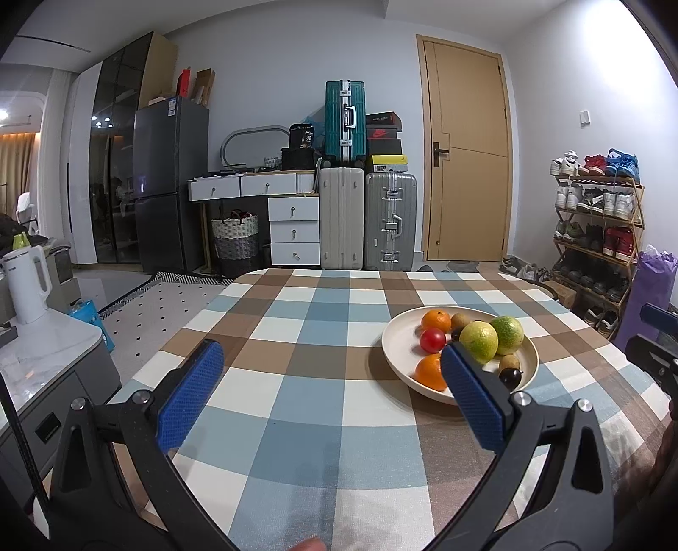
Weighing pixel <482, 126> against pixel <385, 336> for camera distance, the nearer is pixel <385, 336>.
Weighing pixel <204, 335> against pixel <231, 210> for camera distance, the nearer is pixel <204, 335>.
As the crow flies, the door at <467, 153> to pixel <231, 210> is 2.2 m.
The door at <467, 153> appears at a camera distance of 2.0 m.
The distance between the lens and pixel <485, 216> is 2.2 m.
